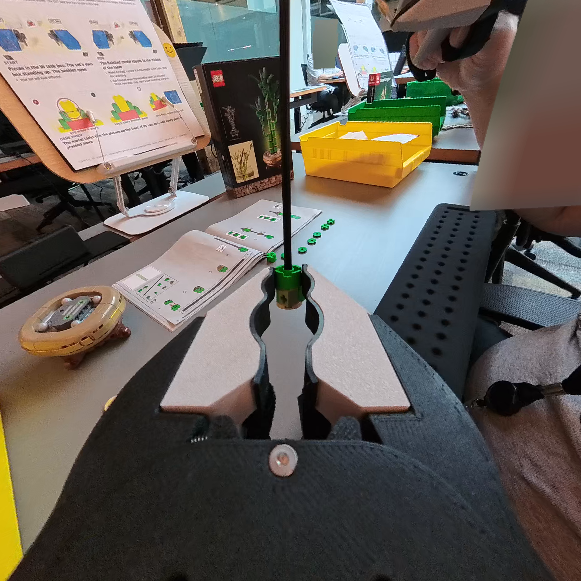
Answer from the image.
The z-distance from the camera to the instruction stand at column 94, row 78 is 42.8 cm.
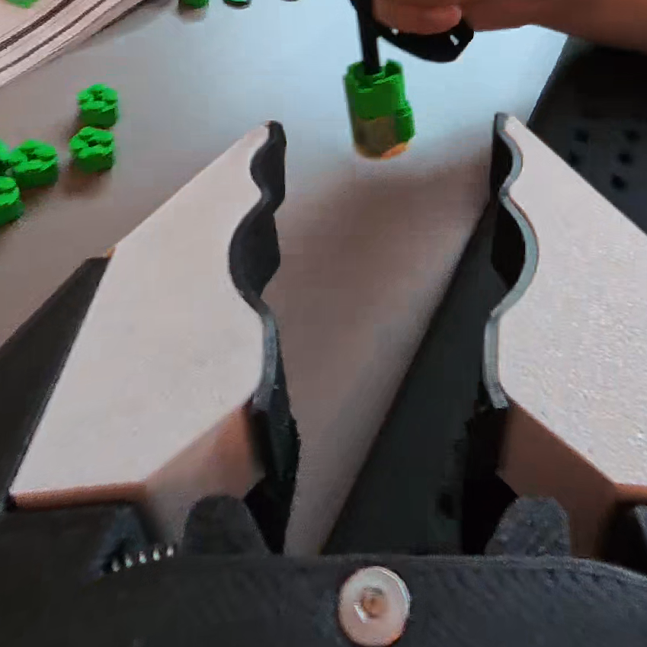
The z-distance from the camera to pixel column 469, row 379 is 20.8 cm.
